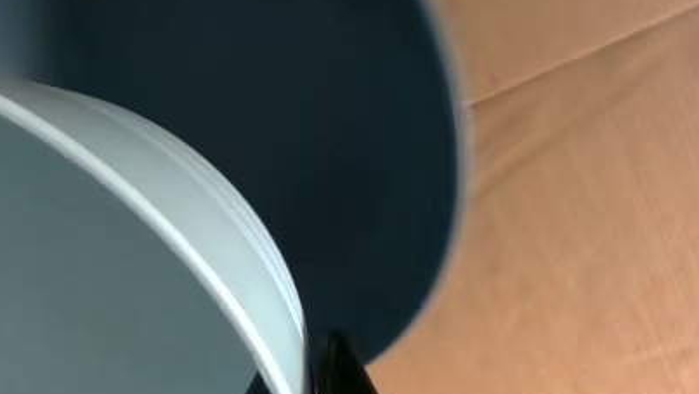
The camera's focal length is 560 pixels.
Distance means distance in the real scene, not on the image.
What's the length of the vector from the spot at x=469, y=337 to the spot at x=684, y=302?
187 millimeters

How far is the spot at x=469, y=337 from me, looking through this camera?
569 millimeters

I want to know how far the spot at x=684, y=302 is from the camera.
523 millimeters

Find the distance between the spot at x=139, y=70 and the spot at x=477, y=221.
374 millimeters

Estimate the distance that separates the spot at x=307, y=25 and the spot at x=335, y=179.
54 millimeters

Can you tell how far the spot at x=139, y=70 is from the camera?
211 millimeters

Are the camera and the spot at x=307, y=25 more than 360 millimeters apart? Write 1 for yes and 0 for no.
0

